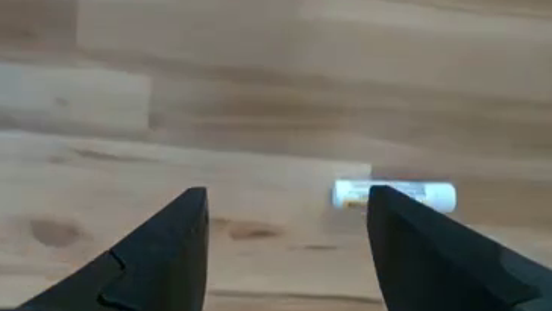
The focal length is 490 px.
Input: Sideways adjustment for the slim white tube at (349,197)? Use a full sentence.
Output: The arm's lateral step to align the jaws with the slim white tube at (349,197) is 53 mm right.
Input: After going 77 mm forward, am I still short of the slim white tube at (349,197)?
Output: Yes.
